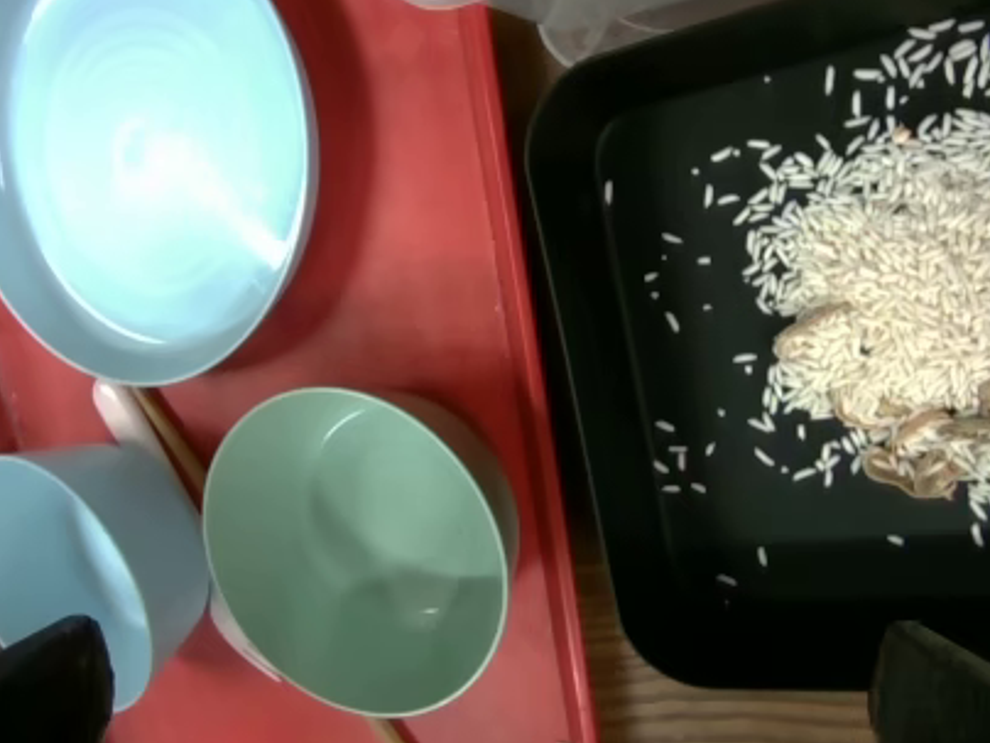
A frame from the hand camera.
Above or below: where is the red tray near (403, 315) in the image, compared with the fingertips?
The red tray near (403, 315) appears above the fingertips in the image.

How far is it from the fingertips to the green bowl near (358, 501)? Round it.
23 cm, roughly.

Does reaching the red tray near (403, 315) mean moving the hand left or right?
The red tray? left.

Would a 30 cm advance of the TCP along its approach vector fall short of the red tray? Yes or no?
No

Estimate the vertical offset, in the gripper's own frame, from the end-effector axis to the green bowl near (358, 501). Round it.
The gripper should go 11 cm down.

